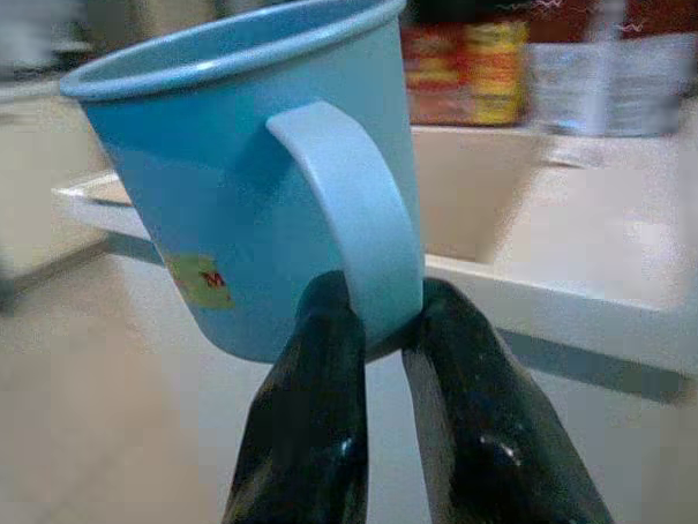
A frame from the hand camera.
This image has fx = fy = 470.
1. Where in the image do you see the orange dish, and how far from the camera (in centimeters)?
orange dish not visible
